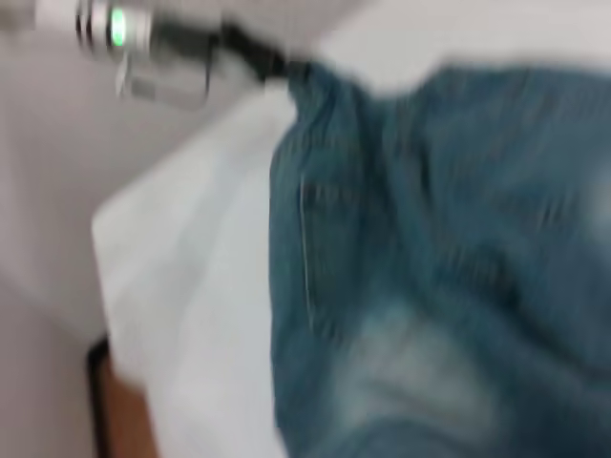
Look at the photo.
**Question:** Out of pixel (472, 361) and pixel (4, 442), which is closer in?
**Answer:** Pixel (472, 361).

**Question:** Out of pixel (387, 21) and pixel (335, 381), which is closer in?
**Answer:** Pixel (335, 381).

**Question:** Pixel (298, 355) is less than 38 inches from camera, true?
**Answer:** Yes.

**Question:** What depth does the camera see pixel (368, 337) at (inches)? Round it. Say it as you would aloud.
**Answer:** Sixteen inches.

**Question:** i need the depth for pixel (257, 436)
Measure in inches. Round it. Say it as you would aloud.
**Answer:** Fifteen inches.

**Question:** Pixel (4, 442) is how far from pixel (335, 381) (inches)? Round it. Say it as you would aloud.
**Answer:** Forty-two inches.

**Question:** How far apart are pixel (387, 21) and pixel (472, 361) in real space, point to point (inches)? Round it. Say it as you would aloud.
**Answer:** Twenty-four inches.

